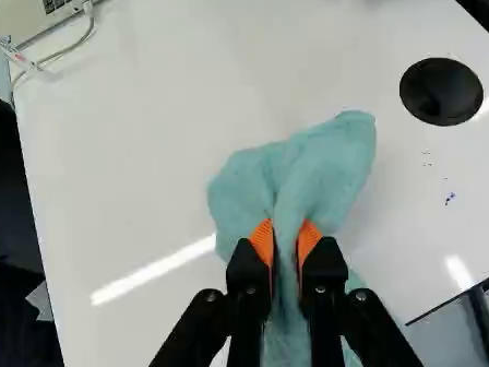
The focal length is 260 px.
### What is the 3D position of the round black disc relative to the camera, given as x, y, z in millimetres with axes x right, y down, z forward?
(181, -105, 292)

